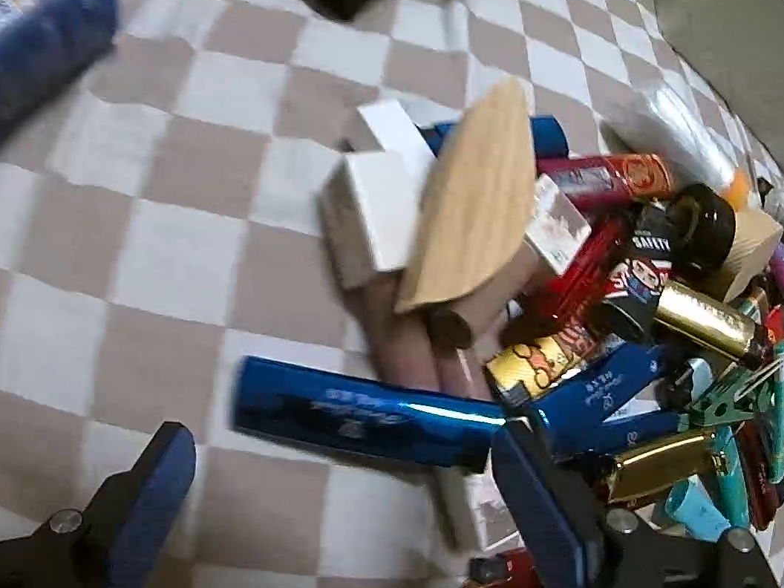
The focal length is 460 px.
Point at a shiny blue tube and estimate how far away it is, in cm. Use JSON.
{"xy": [283, 403], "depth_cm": 12.8}
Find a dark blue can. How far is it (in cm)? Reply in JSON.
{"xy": [24, 38], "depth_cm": 10.4}
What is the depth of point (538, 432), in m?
0.137
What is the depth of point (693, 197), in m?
0.165
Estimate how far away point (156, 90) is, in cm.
15.2
